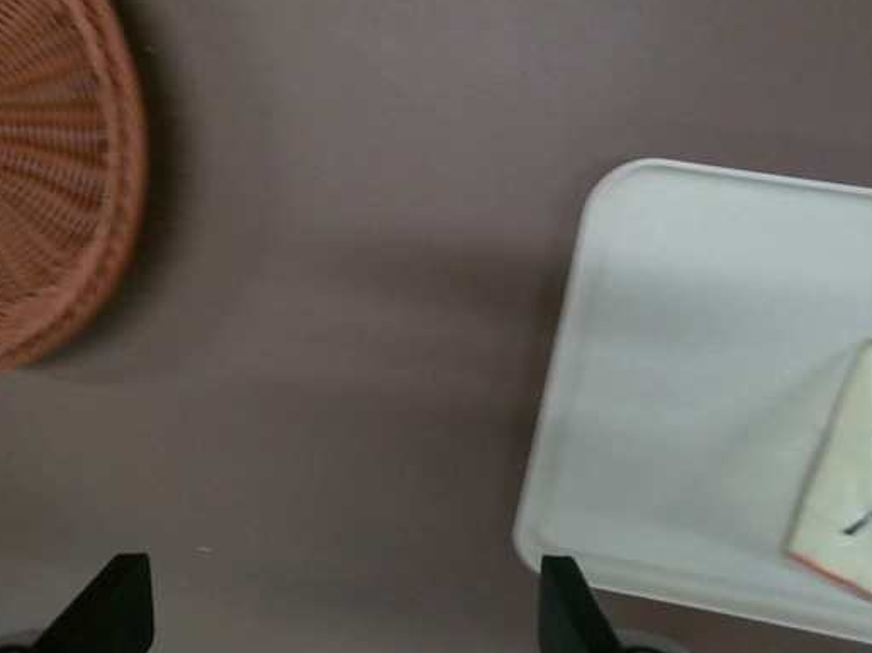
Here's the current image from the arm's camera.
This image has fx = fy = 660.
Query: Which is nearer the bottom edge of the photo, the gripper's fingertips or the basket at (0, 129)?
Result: The gripper's fingertips.
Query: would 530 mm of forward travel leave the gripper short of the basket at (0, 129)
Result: No.
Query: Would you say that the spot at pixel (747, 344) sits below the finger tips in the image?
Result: No.
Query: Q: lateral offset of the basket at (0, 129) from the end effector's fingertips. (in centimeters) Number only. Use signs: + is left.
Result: 22.2
